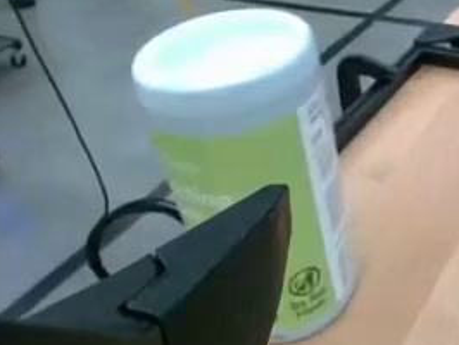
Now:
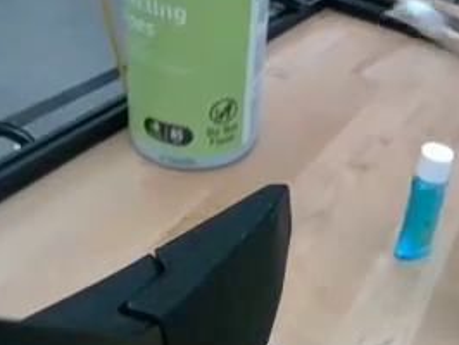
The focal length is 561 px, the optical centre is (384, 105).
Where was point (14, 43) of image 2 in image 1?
hidden
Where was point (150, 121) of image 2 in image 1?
hidden
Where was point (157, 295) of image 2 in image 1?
on the gripper
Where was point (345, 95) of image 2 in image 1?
[456, 191]
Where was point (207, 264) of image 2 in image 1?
on the gripper
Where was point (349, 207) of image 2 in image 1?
out of view
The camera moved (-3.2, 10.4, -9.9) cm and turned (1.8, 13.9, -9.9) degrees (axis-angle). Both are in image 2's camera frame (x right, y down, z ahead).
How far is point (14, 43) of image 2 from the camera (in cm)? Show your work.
Match in image 1: hidden, so can't triangulate
Depth by eye ≈ 215.7 cm
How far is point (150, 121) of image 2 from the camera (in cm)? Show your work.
Match in image 1: hidden, so can't triangulate
Depth by eye ≈ 43.6 cm
